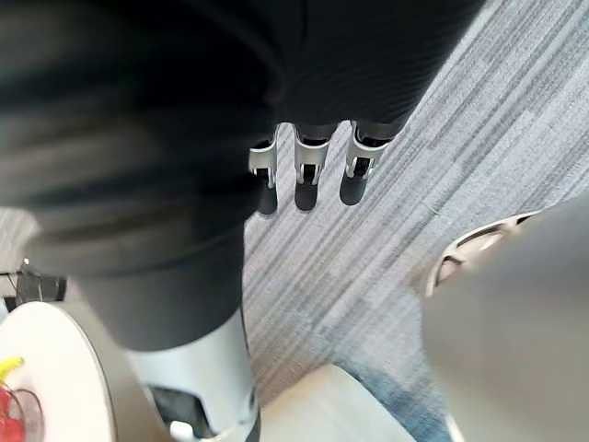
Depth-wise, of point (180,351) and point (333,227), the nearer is point (180,351).
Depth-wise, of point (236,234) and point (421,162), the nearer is point (236,234).
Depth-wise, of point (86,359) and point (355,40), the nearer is point (355,40).
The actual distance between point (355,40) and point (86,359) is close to 68.0 cm.
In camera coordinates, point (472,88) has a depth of 50.6 cm.
